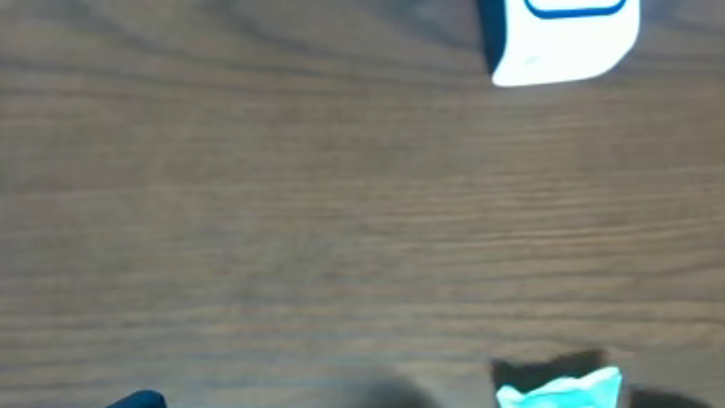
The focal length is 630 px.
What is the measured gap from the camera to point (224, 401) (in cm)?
38.6

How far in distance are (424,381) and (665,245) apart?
0.653 feet

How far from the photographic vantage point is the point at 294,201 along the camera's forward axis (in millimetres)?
403

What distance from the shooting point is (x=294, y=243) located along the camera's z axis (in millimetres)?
400

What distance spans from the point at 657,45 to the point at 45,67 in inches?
15.96

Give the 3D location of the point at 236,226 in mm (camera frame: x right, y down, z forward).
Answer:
(-74, 13, 398)

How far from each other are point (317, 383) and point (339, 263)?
0.074 metres

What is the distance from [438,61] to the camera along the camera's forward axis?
423mm

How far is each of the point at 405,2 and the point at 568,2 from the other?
11.4 centimetres

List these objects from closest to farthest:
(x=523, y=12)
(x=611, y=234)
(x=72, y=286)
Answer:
(x=523, y=12)
(x=72, y=286)
(x=611, y=234)

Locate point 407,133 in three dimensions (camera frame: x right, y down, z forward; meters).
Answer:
(0.031, -0.047, 0.416)

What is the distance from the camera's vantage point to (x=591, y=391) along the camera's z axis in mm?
392

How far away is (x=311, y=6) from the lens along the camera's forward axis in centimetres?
41.8

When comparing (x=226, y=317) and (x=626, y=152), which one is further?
(x=626, y=152)

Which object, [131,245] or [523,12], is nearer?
[523,12]

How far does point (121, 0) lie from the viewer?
406mm

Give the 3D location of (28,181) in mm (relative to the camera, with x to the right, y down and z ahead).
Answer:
(-185, -13, 389)

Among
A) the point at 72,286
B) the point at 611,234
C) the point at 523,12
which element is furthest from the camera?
the point at 611,234

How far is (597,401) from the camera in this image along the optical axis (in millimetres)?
389

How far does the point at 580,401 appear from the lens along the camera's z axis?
0.386 m

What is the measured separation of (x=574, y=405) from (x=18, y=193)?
0.351 meters

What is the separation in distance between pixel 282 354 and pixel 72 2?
9.54 inches

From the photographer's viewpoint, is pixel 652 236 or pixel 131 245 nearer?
pixel 131 245
